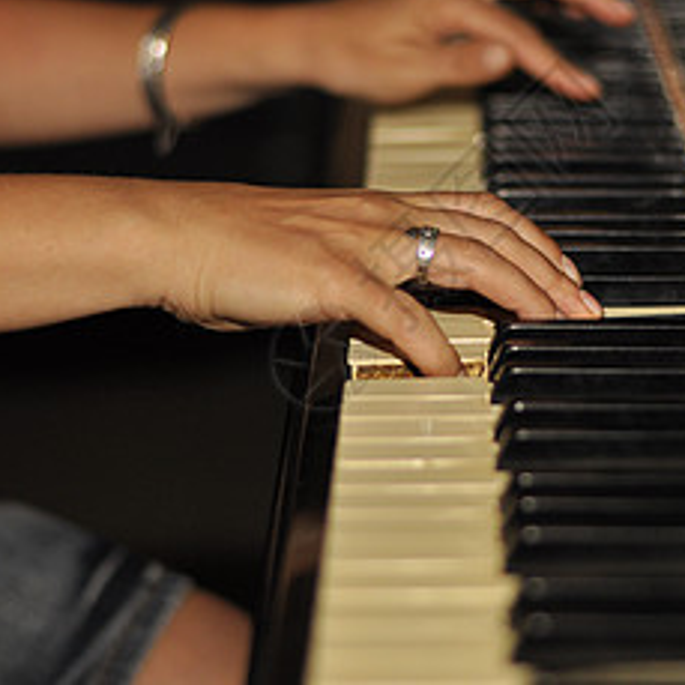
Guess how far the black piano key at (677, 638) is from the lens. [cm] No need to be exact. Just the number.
62
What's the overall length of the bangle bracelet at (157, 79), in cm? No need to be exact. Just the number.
6
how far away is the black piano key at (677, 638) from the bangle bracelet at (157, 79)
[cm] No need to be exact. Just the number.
44
